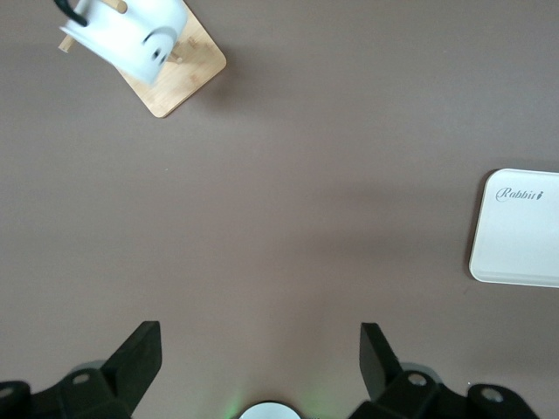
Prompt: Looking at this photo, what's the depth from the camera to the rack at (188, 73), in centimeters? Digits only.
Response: 57.9

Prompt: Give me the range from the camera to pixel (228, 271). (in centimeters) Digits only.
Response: 66.0

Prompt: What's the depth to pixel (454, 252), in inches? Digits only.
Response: 25.8

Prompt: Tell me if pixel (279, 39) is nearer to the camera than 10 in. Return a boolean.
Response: False

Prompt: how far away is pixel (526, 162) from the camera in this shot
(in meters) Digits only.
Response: 0.622

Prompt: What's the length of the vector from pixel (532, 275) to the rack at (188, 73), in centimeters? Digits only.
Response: 75.3

